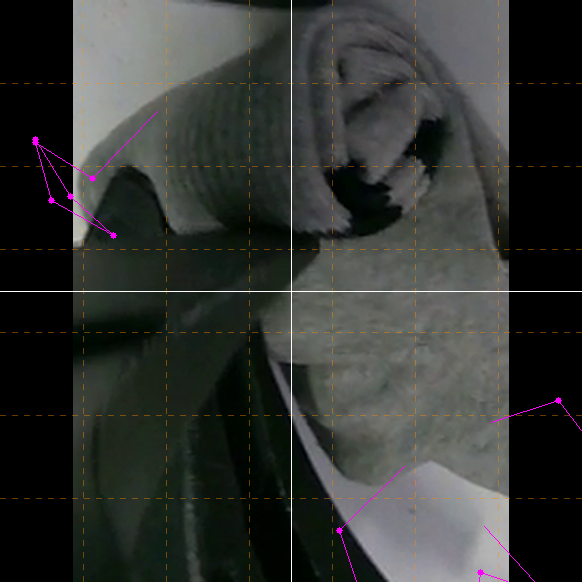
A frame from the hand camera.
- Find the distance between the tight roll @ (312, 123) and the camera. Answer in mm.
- It's 129mm away.
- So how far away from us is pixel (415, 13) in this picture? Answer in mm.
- It's 137mm away.
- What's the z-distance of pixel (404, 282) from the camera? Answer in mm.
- Close to 166mm.
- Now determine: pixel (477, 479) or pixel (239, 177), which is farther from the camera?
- Pixel (477, 479), it's more distant.
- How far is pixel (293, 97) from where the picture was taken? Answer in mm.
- 127mm, roughly.
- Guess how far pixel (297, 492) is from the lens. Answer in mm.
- That's 189mm.
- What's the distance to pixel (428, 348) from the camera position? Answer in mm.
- 180mm from the camera.
